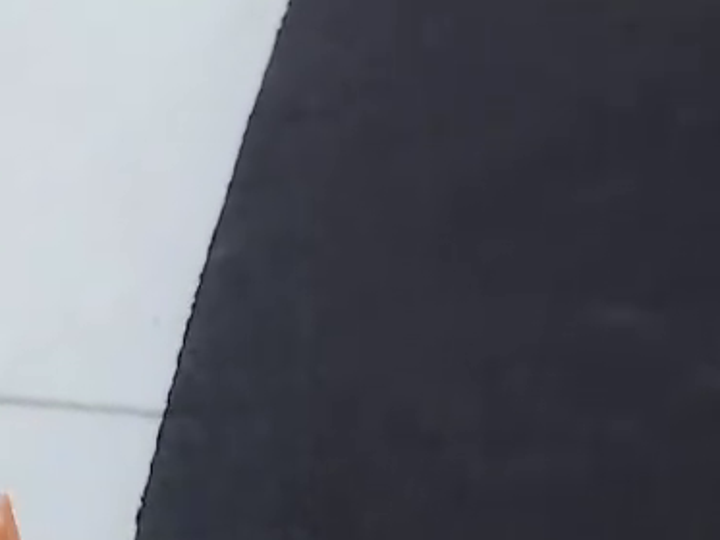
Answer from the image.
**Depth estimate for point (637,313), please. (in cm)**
Approximately 42.4 cm.

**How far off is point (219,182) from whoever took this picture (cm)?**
51.9 cm or so.

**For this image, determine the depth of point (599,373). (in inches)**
Point (599,373) sits about 16.2 in away.

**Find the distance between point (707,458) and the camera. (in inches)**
That's 15.1 in.

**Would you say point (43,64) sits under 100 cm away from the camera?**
yes

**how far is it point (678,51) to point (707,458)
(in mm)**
Approximately 224 mm.

